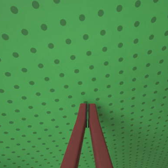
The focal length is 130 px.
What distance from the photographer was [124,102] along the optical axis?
0.13m

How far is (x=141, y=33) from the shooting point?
0.09 metres

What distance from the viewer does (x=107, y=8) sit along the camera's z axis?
0.08 m

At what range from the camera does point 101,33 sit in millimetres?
88

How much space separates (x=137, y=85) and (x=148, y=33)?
49mm

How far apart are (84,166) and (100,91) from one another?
0.16 meters

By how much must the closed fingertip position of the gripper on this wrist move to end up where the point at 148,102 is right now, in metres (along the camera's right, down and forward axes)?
(0.067, -0.002, 0.022)

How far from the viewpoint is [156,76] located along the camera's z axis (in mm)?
120

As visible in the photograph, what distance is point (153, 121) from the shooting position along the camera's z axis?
0.17 meters

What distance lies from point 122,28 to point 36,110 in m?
0.10

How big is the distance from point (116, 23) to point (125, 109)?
9.1cm

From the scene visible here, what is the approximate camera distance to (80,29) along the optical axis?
0.277 feet

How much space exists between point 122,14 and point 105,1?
0.046ft

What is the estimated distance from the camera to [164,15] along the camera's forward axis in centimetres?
8.8

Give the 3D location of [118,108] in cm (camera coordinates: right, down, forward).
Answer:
(3.7, 2.6, 13.8)

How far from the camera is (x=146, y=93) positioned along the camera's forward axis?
132 millimetres

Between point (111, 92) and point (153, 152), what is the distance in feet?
0.59

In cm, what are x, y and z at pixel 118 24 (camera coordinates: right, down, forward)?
(2.3, -4.0, 8.7)

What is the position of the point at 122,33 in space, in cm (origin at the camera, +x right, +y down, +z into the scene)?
(2.7, -3.5, 9.1)
